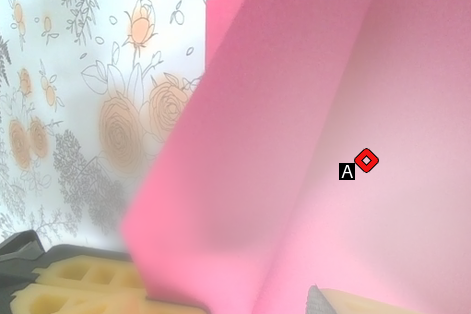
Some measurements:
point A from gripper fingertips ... 0.054 meters
